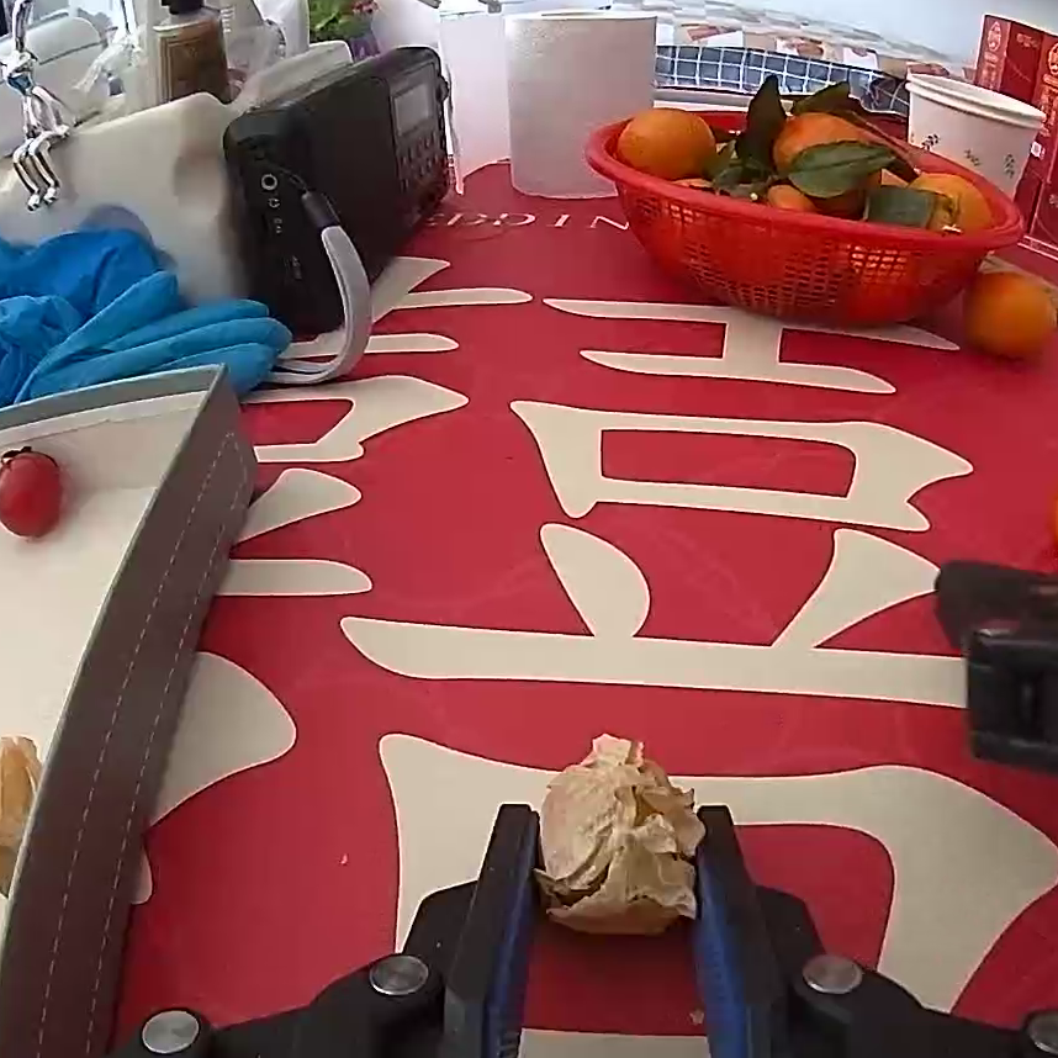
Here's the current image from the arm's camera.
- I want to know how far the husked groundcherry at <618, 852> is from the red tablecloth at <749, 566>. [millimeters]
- ~88 mm
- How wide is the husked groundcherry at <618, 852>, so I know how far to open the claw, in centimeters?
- ~2.3 cm
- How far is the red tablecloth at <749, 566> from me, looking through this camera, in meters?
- ~0.170 m
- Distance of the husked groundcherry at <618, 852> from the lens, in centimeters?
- ~10.2 cm
